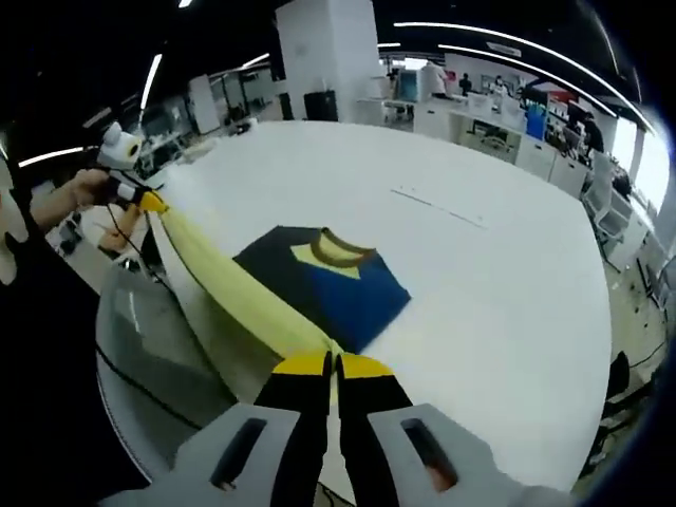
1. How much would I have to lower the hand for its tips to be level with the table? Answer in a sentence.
To bring its tips level with the table, the hand must descend 0.176 metres.
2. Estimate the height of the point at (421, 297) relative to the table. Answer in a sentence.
The point at (421, 297) is 0.000 metres above the table.
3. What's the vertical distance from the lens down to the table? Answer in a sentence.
The lens's height over the table is 0.306 metres.
